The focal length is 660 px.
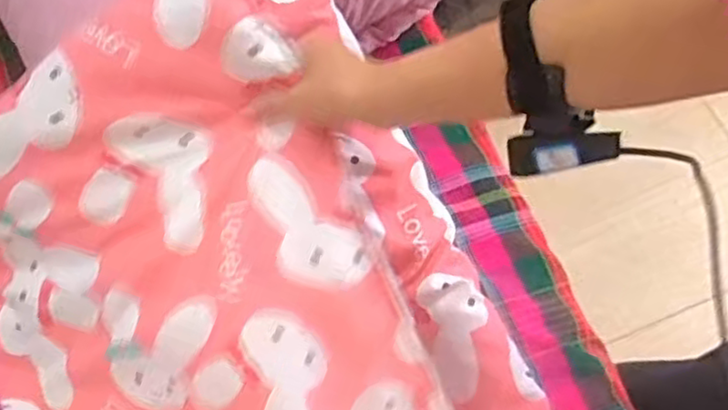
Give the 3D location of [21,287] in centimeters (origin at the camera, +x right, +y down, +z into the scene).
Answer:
(-34.6, 8.2, 62.8)

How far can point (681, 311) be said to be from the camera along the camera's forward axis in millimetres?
1341

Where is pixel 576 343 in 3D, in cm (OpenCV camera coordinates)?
(23.5, 15.8, 77.5)

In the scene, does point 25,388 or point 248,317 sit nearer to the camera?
point 248,317

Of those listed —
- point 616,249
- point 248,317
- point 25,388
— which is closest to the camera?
point 248,317

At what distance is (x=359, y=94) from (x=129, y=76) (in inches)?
7.62

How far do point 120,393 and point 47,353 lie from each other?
0.286ft

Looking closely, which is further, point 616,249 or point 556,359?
point 616,249

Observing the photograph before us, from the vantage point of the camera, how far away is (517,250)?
80.1 centimetres

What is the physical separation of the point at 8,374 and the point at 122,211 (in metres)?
0.227

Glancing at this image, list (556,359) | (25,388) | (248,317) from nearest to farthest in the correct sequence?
(248,317), (25,388), (556,359)

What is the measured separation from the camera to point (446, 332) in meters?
0.677

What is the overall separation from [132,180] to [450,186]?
1.273 feet

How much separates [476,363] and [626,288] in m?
0.794

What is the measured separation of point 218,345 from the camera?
21.64 inches

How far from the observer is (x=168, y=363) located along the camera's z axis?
571 millimetres

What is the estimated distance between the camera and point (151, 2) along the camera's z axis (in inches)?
20.89

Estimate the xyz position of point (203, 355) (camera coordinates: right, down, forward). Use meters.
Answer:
(-0.138, 0.130, 0.553)

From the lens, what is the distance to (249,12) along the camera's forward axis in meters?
0.540

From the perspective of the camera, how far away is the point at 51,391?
61.7 centimetres

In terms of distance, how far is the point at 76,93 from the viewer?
545 millimetres

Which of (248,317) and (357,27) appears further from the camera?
(357,27)

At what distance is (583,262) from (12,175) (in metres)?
1.113
